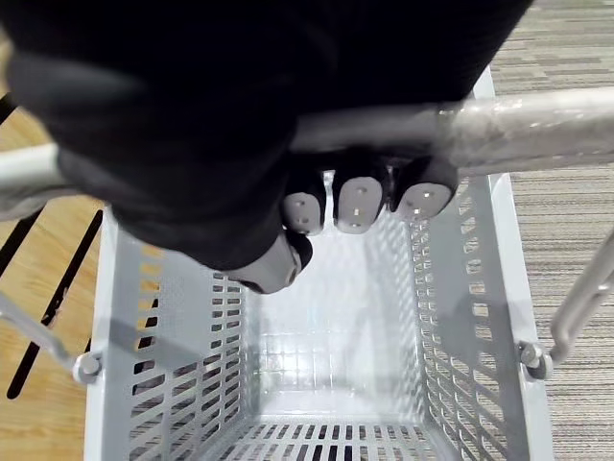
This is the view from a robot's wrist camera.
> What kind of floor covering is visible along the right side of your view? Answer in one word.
Carpet
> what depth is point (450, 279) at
It's roughly 23.9 cm from the lens.
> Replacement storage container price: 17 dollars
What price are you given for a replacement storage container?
The replacement storage container costs 17 dollars.
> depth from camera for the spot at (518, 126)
About 6.5 cm.
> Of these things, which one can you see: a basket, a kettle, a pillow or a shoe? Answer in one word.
Basket
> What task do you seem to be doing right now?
I seem to be gripping a pale bar, perhaps to lift or move what it belongs to.
